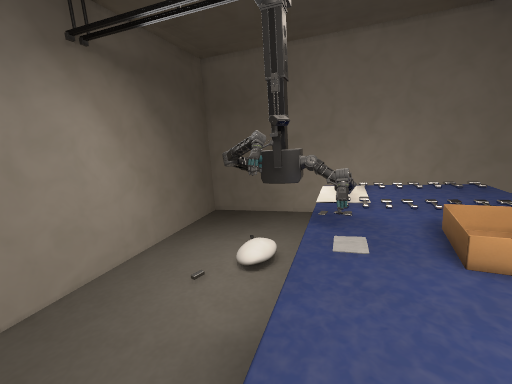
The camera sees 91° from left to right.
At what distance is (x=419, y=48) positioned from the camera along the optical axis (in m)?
3.63

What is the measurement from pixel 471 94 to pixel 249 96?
3.31 meters

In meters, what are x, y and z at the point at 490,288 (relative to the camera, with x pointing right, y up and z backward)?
(0.784, -0.323, -0.847)

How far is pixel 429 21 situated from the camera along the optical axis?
352.8 cm

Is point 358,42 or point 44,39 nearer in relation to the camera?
point 44,39

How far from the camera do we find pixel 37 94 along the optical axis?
2.21m

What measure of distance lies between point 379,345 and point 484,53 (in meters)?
4.51

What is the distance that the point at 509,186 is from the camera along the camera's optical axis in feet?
11.87

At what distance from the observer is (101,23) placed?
2.23 meters

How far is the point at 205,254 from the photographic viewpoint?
3.12 meters

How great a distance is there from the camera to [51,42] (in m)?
2.31

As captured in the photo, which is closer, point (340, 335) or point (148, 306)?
point (340, 335)

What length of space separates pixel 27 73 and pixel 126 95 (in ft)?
3.44

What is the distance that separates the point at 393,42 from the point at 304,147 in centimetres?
196.7

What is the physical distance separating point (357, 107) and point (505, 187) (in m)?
2.38

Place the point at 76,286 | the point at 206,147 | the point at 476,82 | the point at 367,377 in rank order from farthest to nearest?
the point at 206,147 → the point at 476,82 → the point at 76,286 → the point at 367,377

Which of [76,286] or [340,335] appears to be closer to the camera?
[340,335]

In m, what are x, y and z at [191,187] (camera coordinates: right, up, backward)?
(-1.130, 0.079, -4.434)

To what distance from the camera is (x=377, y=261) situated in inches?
42.44

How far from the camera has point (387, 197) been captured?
84.21 inches

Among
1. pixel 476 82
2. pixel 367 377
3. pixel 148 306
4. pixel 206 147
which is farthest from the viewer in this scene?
pixel 206 147

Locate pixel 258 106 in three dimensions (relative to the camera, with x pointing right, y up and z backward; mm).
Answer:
(45, 1532, -4537)

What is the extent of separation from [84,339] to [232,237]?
2054mm
